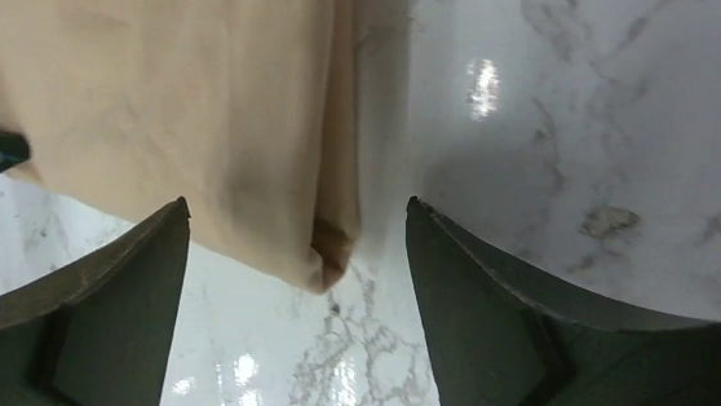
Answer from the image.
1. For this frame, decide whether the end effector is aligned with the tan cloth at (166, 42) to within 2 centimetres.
No.
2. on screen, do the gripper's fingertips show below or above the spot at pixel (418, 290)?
Above.
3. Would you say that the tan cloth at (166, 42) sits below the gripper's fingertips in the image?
No.
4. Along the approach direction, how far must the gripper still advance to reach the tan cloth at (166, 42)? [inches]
2.3
